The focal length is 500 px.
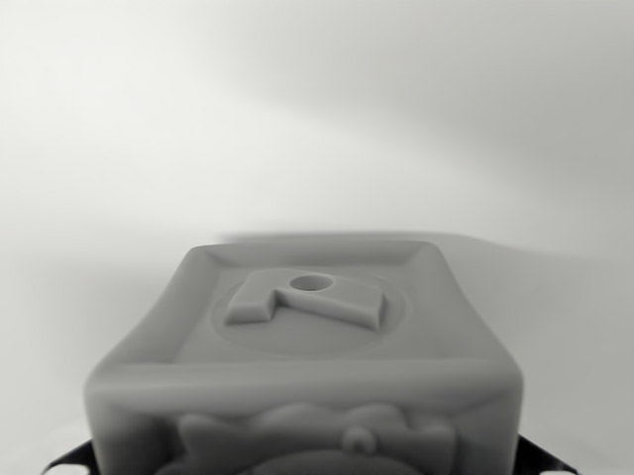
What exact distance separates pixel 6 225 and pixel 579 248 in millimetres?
129

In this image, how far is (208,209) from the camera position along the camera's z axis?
11.2 cm

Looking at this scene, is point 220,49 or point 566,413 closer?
point 220,49

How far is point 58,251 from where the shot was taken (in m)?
0.115

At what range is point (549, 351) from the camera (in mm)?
122

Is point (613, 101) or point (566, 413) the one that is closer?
point (613, 101)

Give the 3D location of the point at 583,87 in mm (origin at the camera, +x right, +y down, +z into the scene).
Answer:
(54, -31, 105)

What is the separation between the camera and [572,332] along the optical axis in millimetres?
120

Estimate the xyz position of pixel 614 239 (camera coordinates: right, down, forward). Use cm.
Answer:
(6.5, 0.0, 11.4)

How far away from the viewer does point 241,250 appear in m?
0.112

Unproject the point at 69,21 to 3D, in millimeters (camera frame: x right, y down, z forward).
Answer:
(-51, -44, 101)

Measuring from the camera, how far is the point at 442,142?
0.108 m

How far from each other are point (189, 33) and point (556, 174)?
83 millimetres

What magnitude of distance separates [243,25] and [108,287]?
6.6 cm

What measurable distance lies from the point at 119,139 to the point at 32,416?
0.245 feet

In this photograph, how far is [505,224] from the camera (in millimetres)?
113

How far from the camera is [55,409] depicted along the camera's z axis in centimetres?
12.6

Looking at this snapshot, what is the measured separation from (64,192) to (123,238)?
1.6cm

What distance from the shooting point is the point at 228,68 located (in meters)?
0.104

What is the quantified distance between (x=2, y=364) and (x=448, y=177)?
115 millimetres
